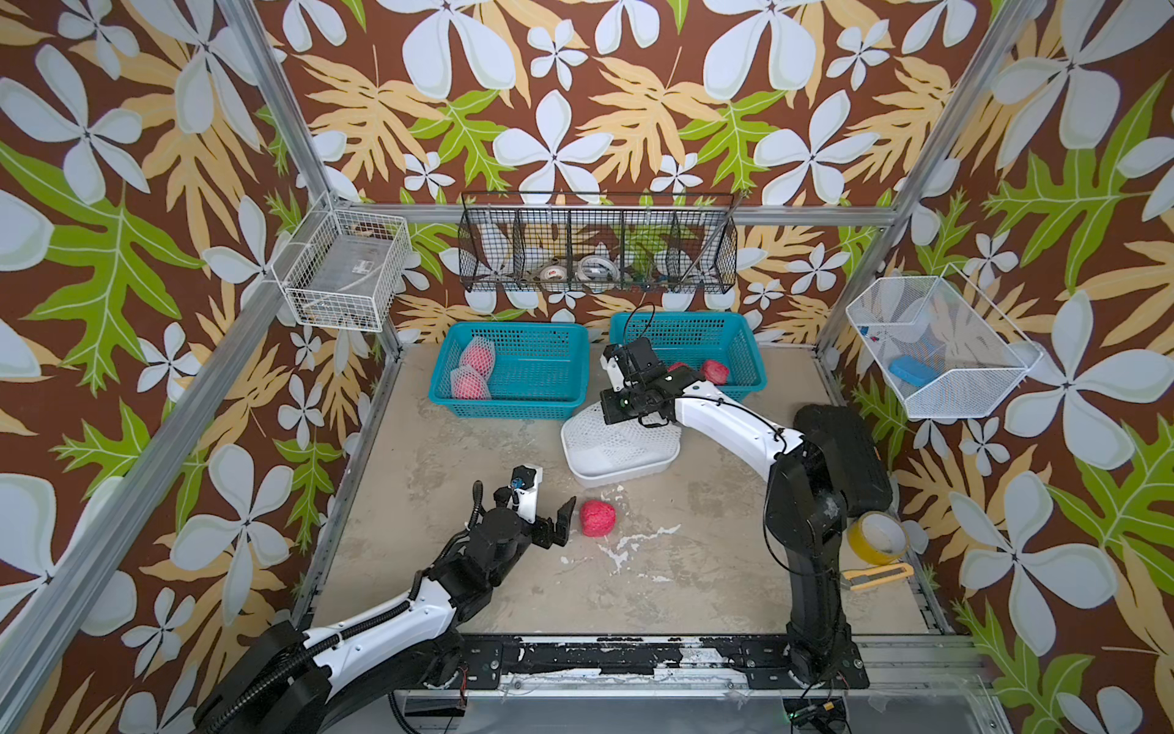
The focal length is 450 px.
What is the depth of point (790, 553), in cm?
56.3
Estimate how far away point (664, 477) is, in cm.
97.8
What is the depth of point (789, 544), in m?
0.558
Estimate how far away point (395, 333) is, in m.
1.234
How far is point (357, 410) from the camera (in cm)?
109.6
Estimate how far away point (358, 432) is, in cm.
110.2
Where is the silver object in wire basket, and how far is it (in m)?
(598, 269), 0.987 m
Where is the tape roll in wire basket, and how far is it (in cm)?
(550, 273), 98.0 cm
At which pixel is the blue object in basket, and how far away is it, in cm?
(911, 370), 80.2 cm
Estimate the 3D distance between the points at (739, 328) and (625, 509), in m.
0.561
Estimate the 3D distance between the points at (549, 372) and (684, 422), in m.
0.567
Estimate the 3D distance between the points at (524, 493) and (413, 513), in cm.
35.8
